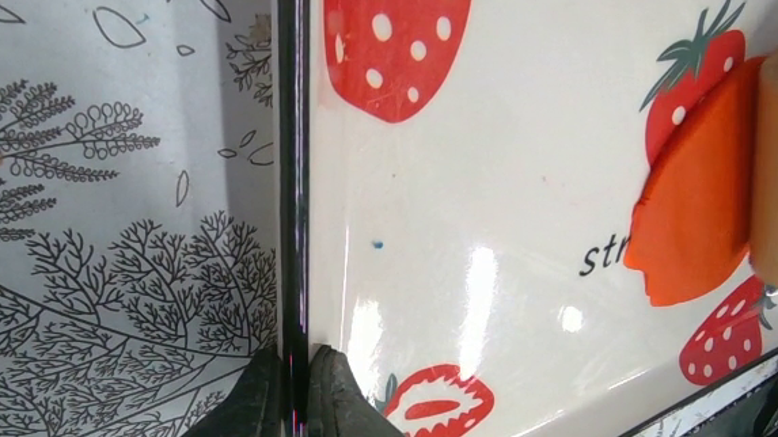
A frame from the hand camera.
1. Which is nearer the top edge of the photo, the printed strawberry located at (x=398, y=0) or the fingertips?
The printed strawberry located at (x=398, y=0) is nearer the top of the photo than the fingertips.
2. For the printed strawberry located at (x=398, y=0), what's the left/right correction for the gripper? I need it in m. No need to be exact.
It comes to 0.02 meters to the right.
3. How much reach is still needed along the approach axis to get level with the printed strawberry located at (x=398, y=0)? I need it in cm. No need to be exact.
About 4 centimeters, forward only.
